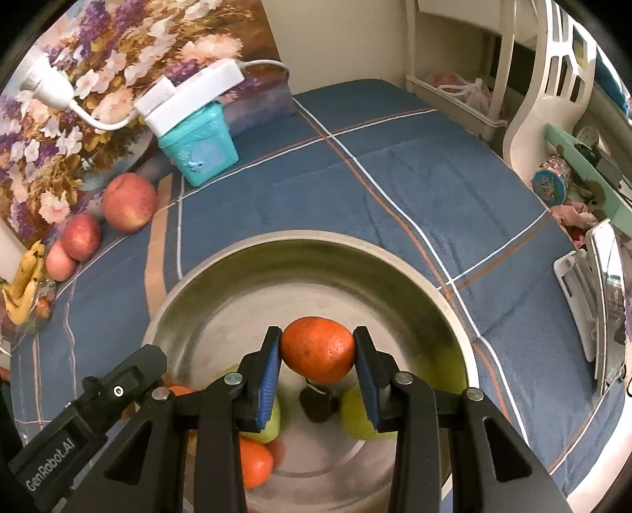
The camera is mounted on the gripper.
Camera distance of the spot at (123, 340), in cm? 18.7 centimeters
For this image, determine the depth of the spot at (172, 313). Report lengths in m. 0.163 meters
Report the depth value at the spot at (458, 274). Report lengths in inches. 6.6 inches
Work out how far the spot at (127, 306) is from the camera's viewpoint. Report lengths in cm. 20.0 centimeters
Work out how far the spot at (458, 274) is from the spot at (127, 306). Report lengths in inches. 12.5 inches
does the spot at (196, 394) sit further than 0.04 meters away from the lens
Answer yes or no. yes
